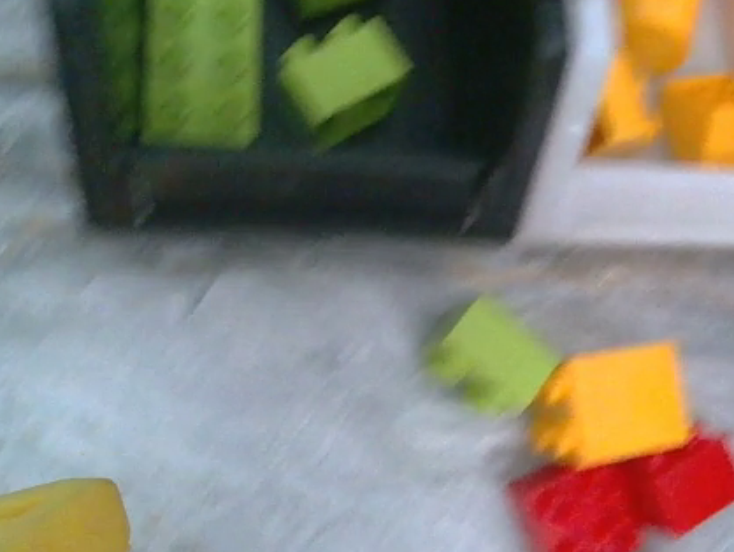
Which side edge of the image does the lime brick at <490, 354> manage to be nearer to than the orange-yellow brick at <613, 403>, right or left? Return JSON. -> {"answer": "left"}
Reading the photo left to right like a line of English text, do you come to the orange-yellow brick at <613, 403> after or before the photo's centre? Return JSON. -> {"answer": "after"}
